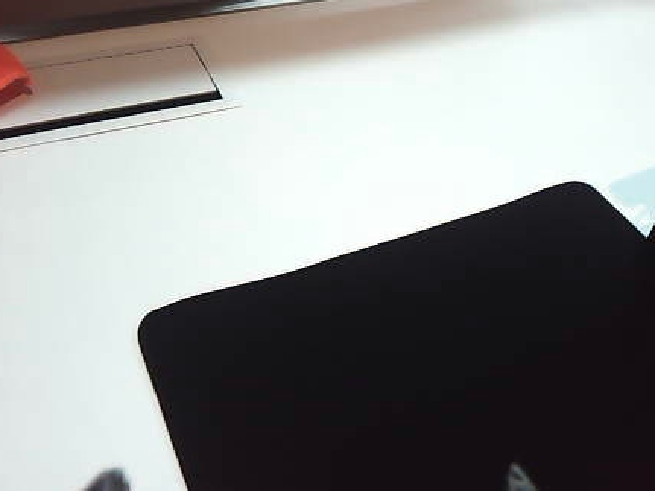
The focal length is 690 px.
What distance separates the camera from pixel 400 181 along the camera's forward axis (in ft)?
1.78

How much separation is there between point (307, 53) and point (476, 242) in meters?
0.28

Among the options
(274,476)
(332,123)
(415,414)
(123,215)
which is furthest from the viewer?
(332,123)

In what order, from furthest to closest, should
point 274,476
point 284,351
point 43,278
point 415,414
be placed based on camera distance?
1. point 43,278
2. point 284,351
3. point 415,414
4. point 274,476

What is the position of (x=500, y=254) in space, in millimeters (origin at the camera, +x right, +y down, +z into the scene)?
(125, 7, 489)

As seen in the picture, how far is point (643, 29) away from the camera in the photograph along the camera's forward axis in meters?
0.74

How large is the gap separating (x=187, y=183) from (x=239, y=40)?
209 millimetres

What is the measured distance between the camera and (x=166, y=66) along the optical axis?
0.63 metres

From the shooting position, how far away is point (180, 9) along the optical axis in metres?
0.70

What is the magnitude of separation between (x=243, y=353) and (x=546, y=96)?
39.2 cm

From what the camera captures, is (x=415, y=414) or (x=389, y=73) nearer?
(x=415, y=414)

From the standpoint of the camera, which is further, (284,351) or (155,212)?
(155,212)

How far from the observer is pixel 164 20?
0.69 meters

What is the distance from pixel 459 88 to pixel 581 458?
0.37m

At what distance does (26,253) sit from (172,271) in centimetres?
9.6

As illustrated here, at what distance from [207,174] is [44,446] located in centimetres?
22.9

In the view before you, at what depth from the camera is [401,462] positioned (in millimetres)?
379

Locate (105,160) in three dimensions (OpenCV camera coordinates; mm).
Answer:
(-169, -65, 541)

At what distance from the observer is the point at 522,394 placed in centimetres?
41.1

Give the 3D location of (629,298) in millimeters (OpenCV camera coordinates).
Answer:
(209, 37, 466)

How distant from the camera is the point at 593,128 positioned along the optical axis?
60.4 cm

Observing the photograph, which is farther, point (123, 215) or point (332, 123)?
point (332, 123)

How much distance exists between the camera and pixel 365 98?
0.62 m
